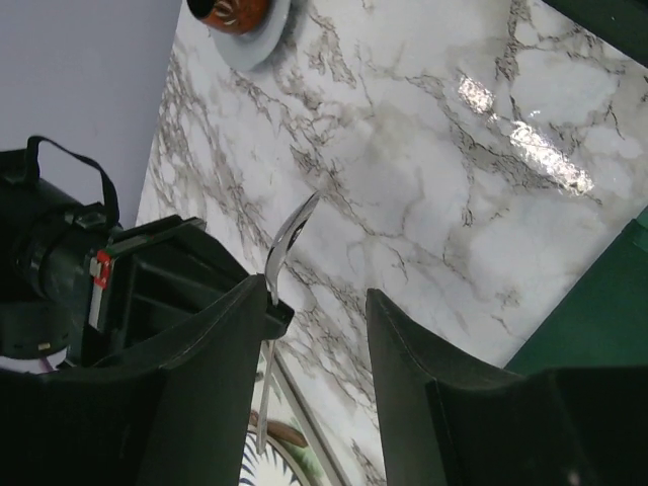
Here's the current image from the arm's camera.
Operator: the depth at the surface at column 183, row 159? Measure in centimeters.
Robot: I'd estimate 58.5 centimetres.
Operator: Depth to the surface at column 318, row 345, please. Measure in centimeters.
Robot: Its depth is about 42.2 centimetres.
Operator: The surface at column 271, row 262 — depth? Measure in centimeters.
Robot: About 18.7 centimetres.
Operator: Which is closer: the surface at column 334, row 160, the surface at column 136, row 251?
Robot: The surface at column 136, row 251 is nearer the lens.
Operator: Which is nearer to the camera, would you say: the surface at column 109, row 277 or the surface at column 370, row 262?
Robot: It's the surface at column 109, row 277.
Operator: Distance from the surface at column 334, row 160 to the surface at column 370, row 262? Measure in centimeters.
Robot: Just about 9.9 centimetres.
